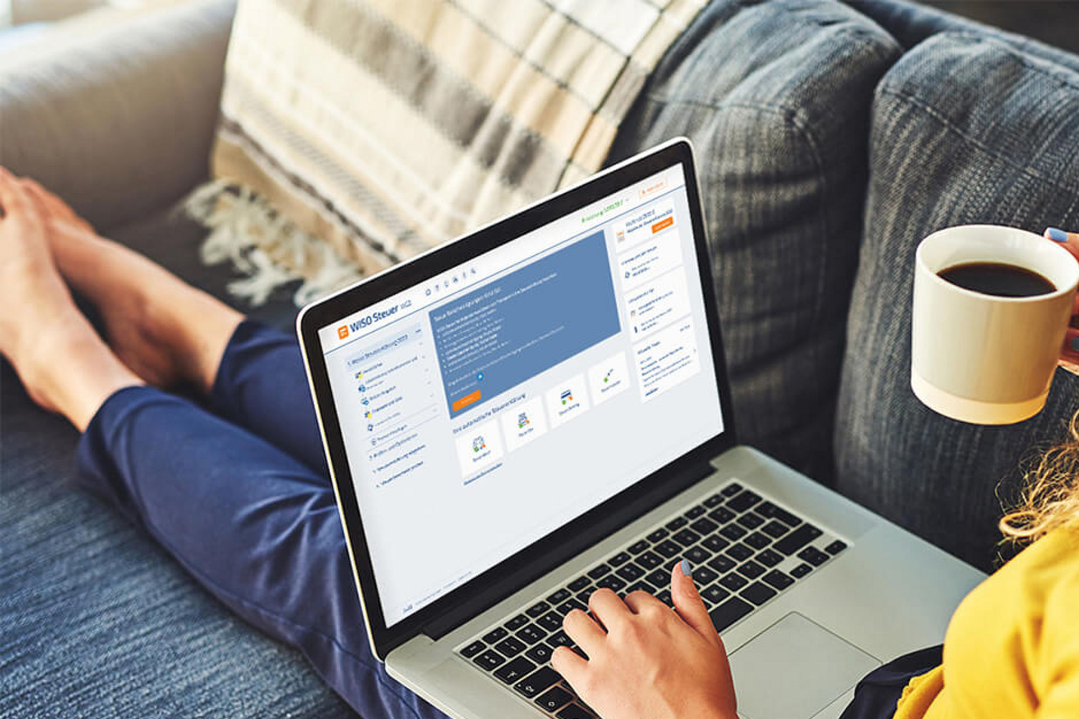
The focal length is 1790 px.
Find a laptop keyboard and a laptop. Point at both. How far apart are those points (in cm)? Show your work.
Laptop keyboard: at (723, 577), depth ≈ 127.3 cm
Laptop: at (589, 486), depth ≈ 127.8 cm
Offset in the image plane ≈ 11.5 cm
Depth offset = 127.8 − 127.3 = 0.5 cm
Distance = √(offset in the image plane² + depth offset²) = √(11.5² + 0.5²) = 11.5 cm
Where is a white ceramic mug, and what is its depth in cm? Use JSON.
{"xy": [986, 327], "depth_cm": 105.3}
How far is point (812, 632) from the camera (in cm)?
123.7
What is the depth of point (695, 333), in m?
1.306
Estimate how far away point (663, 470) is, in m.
1.326
